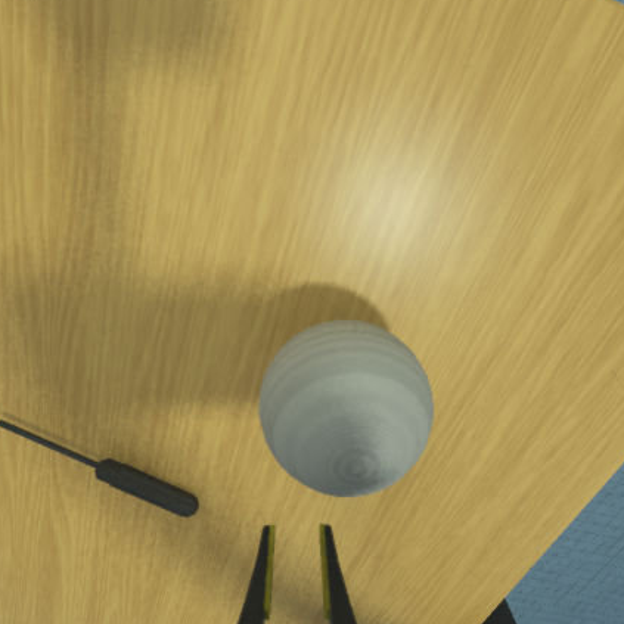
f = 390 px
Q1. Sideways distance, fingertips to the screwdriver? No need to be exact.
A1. 3 inches left.

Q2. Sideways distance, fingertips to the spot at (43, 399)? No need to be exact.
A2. 5 inches left.

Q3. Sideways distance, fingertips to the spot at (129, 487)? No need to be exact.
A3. 3 inches left.

